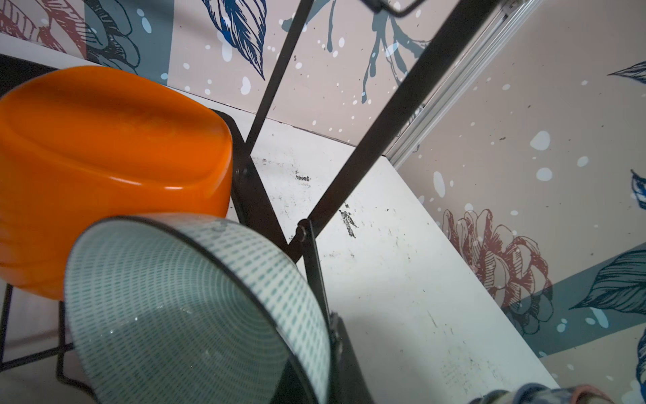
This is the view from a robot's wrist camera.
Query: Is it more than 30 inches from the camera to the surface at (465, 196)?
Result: no
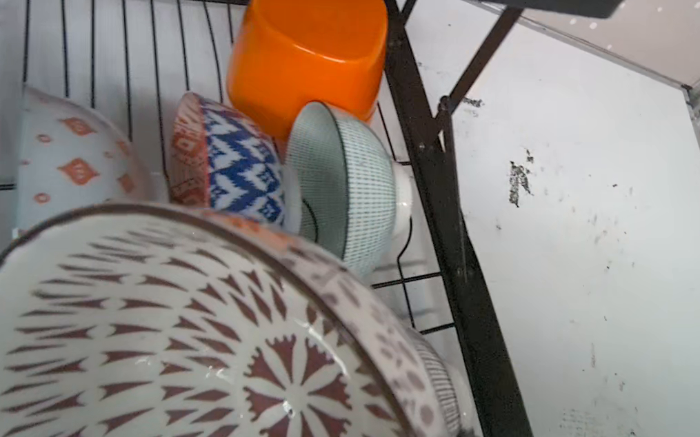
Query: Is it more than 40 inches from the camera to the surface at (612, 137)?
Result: no
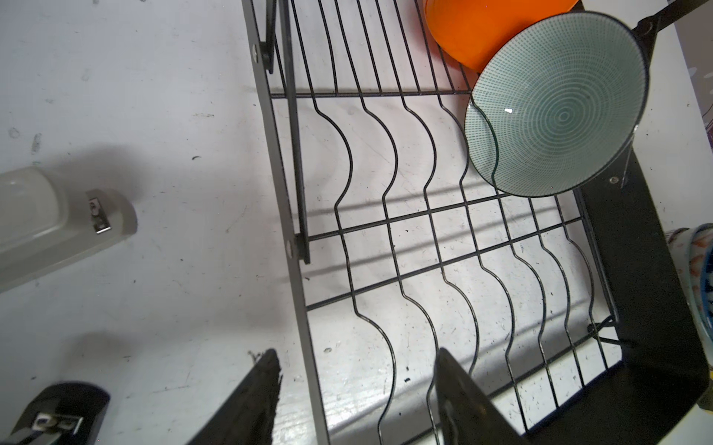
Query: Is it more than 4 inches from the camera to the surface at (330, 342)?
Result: yes
